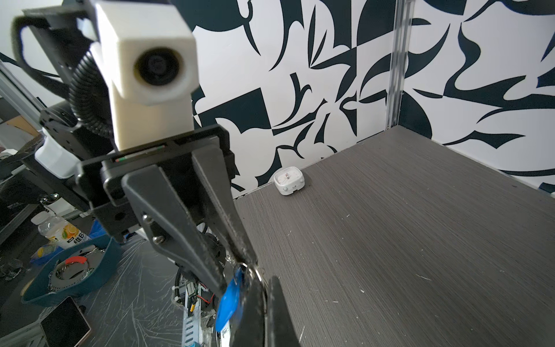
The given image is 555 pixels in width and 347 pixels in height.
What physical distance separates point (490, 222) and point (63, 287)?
1.126m

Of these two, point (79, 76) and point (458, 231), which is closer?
point (79, 76)

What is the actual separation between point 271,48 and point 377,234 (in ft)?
1.775

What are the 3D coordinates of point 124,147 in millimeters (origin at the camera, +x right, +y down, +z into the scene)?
(-91, -17, 127)

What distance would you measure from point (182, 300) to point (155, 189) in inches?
19.00

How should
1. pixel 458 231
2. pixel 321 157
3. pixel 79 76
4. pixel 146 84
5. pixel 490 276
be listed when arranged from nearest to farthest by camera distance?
pixel 146 84 < pixel 79 76 < pixel 490 276 < pixel 458 231 < pixel 321 157

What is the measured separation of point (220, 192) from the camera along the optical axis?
0.122m

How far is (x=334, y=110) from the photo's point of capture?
711 millimetres

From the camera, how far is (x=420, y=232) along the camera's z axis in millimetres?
437

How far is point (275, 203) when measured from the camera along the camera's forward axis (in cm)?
63.0

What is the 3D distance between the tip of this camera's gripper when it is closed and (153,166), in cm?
8.8

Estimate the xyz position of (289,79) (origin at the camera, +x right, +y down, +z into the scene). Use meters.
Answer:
(0.077, -0.286, 0.612)

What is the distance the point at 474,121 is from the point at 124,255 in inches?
43.91

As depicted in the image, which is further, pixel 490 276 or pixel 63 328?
pixel 63 328

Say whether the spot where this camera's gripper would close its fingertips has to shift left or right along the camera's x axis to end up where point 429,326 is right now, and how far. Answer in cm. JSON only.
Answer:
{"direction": "right", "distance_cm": 27.6}

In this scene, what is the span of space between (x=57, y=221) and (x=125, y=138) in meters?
0.825

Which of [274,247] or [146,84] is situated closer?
[146,84]

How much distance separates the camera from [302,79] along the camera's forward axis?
2.043 feet

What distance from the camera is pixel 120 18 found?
0.069 metres

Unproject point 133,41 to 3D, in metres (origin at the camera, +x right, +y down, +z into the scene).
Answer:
(-0.048, -0.046, 0.070)

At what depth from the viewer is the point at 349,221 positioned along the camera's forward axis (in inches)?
19.89

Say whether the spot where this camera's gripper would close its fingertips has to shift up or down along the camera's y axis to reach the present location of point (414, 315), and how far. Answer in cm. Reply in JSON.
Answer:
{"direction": "down", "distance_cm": 17.9}

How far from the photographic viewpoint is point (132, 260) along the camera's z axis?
62.7 centimetres

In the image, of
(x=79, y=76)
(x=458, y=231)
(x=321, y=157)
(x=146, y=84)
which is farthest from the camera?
(x=321, y=157)

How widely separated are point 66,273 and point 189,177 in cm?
80.5

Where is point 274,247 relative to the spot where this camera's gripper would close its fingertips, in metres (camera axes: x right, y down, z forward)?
(0.026, 0.128, 0.421)

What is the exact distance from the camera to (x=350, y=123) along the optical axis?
2.484ft
